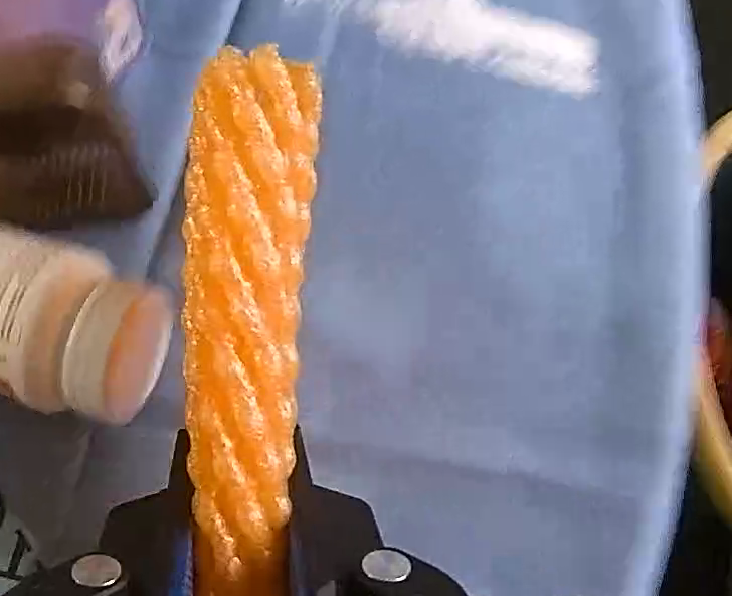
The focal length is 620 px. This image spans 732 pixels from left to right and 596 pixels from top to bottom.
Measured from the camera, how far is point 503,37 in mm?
213

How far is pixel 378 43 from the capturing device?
0.210m

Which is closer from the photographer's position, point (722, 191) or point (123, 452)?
point (123, 452)

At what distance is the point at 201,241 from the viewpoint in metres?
0.089

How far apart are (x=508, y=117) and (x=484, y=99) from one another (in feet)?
0.034

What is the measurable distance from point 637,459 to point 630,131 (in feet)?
0.364

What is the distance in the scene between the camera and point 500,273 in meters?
0.189

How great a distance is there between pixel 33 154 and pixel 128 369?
0.065 metres

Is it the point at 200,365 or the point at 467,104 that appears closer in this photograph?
the point at 200,365

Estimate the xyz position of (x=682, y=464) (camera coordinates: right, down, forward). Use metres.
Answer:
(0.105, 0.051, 0.177)

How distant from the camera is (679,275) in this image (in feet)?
0.627

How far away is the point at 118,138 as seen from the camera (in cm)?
15.4

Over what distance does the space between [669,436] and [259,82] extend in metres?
0.161

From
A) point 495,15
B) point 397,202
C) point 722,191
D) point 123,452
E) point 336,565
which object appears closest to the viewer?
point 336,565

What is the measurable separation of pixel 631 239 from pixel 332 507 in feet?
0.483

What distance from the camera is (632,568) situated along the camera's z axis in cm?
16.6

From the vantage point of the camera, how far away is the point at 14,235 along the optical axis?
0.147m

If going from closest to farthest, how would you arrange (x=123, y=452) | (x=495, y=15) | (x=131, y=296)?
1. (x=131, y=296)
2. (x=123, y=452)
3. (x=495, y=15)

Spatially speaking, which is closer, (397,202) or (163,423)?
(163,423)

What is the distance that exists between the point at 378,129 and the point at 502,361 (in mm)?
84

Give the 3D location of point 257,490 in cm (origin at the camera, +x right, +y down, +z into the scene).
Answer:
(-1.5, 2.9, 8.9)

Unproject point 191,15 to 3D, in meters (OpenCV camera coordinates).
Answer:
(-0.062, -0.108, 0.212)

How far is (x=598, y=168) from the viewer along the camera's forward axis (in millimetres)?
200
